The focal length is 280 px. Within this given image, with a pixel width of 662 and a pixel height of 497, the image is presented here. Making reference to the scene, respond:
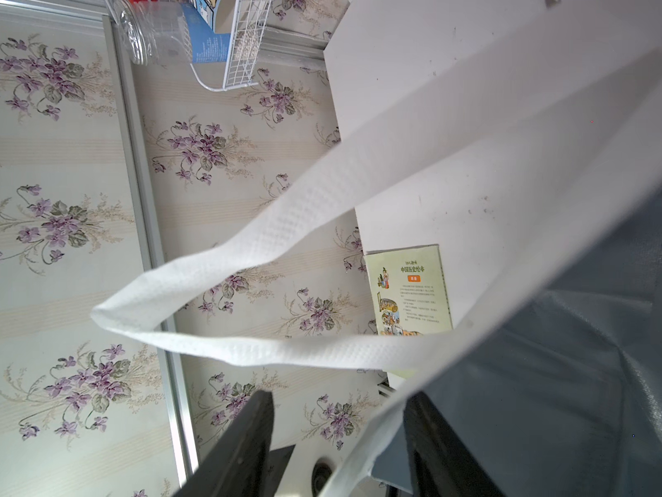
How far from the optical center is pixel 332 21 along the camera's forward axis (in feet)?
1.925

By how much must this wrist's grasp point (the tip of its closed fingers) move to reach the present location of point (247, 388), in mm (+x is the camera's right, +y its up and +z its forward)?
(-157, -193, 424)

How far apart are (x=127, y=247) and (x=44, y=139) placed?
188 millimetres

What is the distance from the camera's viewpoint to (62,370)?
40.8 cm

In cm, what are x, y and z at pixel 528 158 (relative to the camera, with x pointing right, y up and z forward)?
(21.0, 9.0, 29.3)

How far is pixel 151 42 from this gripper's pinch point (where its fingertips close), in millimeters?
419

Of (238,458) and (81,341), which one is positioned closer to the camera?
(238,458)

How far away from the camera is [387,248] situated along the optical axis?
516 millimetres

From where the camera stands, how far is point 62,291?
41.8cm

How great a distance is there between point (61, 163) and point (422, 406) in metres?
0.590

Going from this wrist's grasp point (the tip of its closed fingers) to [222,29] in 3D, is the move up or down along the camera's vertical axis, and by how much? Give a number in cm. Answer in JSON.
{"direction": "up", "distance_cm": 29.5}

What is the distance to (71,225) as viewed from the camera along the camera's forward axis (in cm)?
43.1

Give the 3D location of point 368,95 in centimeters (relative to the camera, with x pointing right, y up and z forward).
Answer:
(6.9, 26.0, 50.5)

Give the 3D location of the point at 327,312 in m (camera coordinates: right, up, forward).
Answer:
(-0.007, -0.130, 0.605)

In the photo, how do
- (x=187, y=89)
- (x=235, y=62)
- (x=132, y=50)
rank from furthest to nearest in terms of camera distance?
1. (x=187, y=89)
2. (x=235, y=62)
3. (x=132, y=50)

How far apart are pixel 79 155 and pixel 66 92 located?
0.315 feet

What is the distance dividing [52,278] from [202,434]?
12.77 inches

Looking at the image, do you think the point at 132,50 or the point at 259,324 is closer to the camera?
the point at 132,50

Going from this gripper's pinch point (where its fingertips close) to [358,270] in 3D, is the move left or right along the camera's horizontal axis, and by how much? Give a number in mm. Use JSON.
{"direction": "right", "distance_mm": 64}

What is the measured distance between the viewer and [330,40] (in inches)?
23.06

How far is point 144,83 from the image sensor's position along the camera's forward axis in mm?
497

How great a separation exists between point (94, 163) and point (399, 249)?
52.2 cm

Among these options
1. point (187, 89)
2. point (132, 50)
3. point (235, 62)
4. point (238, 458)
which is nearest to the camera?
point (238, 458)

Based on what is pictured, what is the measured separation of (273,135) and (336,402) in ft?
1.800

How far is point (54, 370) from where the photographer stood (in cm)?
40.4

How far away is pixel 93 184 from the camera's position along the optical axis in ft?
1.472

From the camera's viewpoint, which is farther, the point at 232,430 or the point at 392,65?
the point at 392,65
